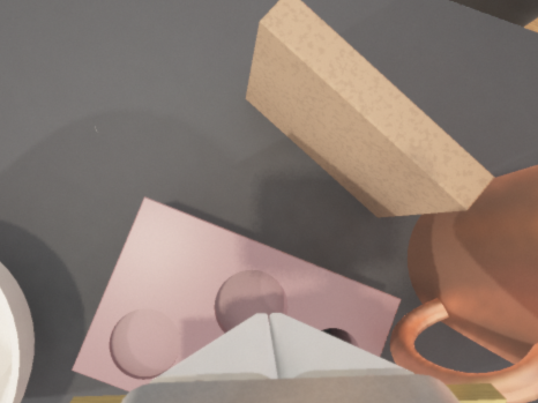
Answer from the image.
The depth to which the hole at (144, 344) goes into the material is 3 mm.
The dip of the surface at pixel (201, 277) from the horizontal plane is 0 degrees.
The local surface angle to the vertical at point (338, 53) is 90 degrees.
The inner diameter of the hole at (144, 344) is 29 mm.
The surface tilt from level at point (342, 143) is 90 degrees.
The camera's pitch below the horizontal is 81 degrees.
